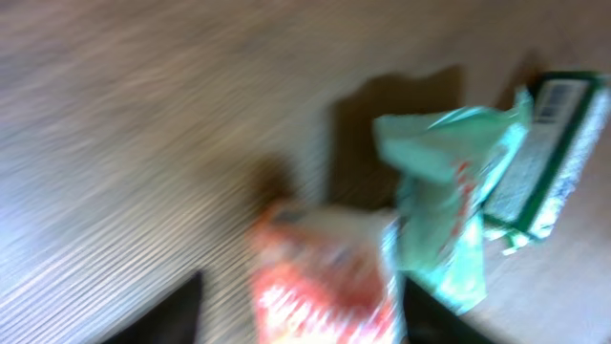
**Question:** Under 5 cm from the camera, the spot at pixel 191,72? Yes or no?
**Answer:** no

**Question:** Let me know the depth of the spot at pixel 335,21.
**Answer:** 13 cm

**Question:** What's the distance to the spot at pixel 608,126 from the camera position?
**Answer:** 23 cm

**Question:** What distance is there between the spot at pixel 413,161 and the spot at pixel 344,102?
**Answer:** 4 cm

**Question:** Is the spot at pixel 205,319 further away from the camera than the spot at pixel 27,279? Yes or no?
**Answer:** yes

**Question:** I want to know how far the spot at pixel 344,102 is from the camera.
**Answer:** 14 cm

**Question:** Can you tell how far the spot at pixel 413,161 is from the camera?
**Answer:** 14 cm

